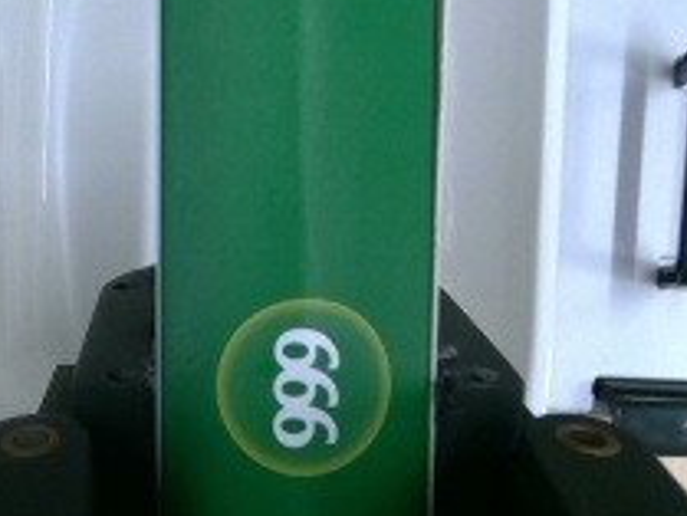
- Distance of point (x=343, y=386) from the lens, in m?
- about 0.072 m
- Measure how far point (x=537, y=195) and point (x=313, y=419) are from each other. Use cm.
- about 17.8 cm
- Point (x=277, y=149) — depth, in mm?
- about 70 mm
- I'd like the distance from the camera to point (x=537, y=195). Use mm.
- about 235 mm
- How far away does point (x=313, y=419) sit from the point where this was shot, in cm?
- about 7.1 cm
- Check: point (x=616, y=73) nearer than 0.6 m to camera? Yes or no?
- yes
